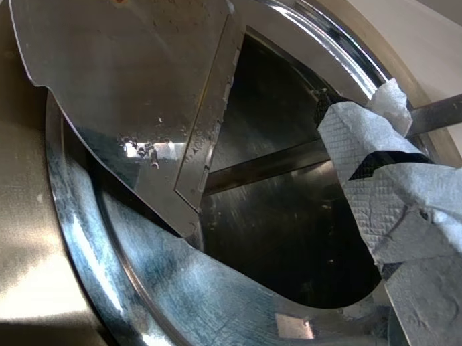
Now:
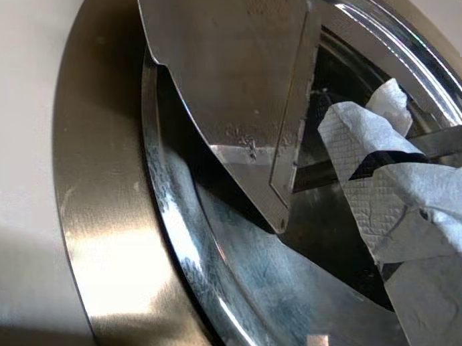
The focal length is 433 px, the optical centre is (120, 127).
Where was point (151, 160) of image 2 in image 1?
[53, 174]
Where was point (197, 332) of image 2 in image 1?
[97, 335]
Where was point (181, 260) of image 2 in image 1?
[80, 268]
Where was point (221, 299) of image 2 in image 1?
[122, 302]
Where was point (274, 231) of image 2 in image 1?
[179, 234]
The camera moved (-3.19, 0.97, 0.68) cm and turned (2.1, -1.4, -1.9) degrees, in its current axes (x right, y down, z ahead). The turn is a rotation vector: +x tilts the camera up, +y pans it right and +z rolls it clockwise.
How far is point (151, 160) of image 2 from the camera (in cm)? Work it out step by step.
Same point in image 1: (53, 174)
Lens distortion: small
Without the rotation = (53, 174) rotated by (-2.1, 1.4, 1.9) degrees = (62, 188)
Parallax in x = 62 − 151 = -89 px
Pixels from centre = 62 − 120 = -58 px
Depth = (focal length × move right − pixels from centre × move ahead) / parallax = (433 × (-3.19) − (-58) × 0.68) / (-89) = (-1381.27 − (-39.44)) / (-89) = -1341.83 / (-89) = 15.1 cm
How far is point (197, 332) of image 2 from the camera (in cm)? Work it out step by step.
Same point in image 1: (97, 335)
Lens distortion: small
Without the rotation = (97, 335) rotated by (-2.1, 1.4, 1.9) degrees = (100, 354)
Parallax in x = 100 − 197 = -97 px
Pixels from centre = 100 − 120 = -20 px
Depth = (focal length × move right − pixels from centre × move ahead) / parallax = (433 × (-3.19) − (-20) × 0.68) / (-97) = (-1381.27 − (-13.6)) / (-97) = -1367.67 / (-97) = 14.1 cm
